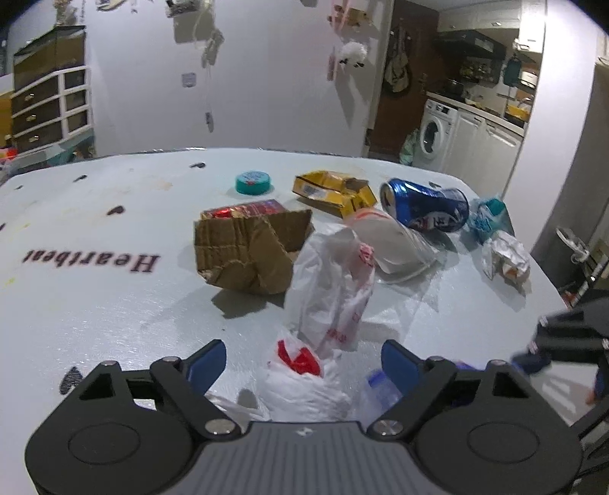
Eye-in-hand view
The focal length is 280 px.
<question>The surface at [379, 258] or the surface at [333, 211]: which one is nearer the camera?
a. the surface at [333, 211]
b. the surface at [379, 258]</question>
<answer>b.</answer>
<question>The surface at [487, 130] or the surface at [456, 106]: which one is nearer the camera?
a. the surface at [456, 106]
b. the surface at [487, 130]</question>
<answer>b.</answer>
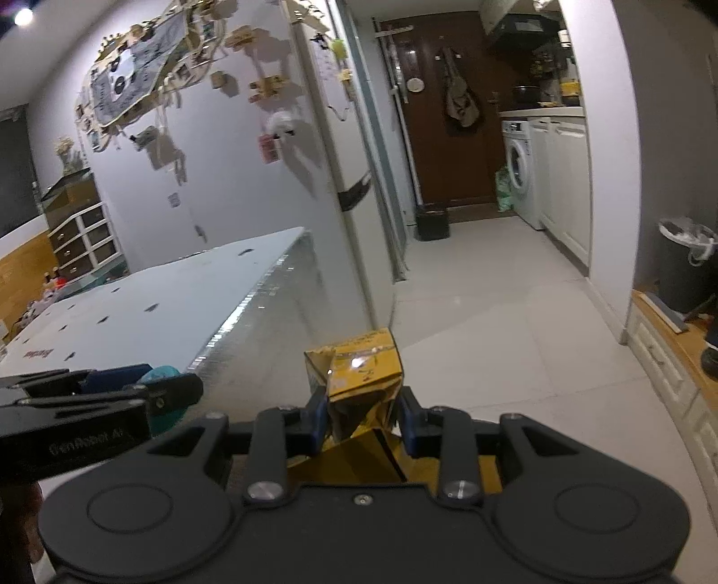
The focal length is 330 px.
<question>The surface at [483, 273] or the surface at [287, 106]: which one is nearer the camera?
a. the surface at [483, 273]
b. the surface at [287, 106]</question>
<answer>b.</answer>
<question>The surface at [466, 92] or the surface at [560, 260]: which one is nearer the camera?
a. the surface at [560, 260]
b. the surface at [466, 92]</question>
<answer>a.</answer>
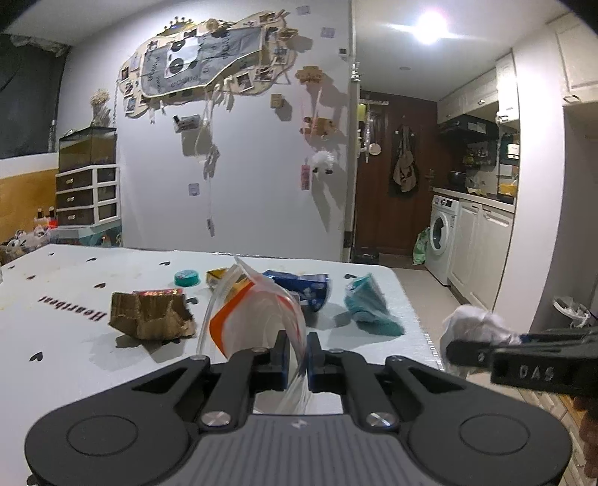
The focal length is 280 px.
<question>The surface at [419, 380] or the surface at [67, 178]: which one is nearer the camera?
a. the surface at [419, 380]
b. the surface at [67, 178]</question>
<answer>a.</answer>
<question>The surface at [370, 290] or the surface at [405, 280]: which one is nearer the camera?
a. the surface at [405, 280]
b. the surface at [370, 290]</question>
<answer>b.</answer>
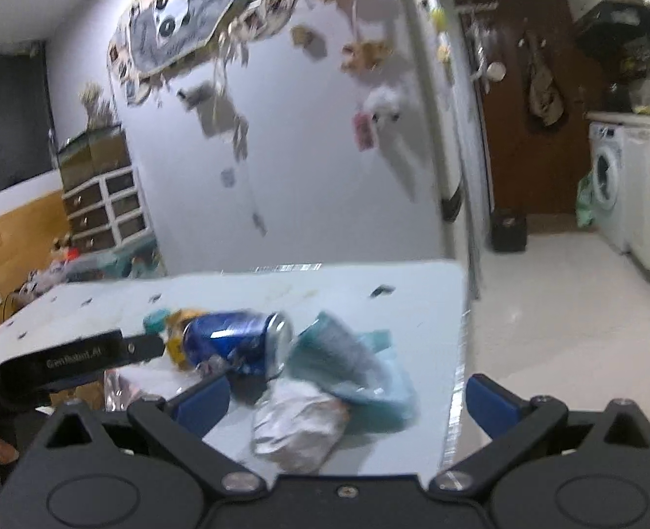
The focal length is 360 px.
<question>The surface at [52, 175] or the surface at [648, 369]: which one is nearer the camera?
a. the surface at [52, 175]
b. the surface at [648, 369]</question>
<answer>b.</answer>
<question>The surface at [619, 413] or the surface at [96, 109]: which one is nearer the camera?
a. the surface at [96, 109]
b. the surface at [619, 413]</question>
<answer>b.</answer>
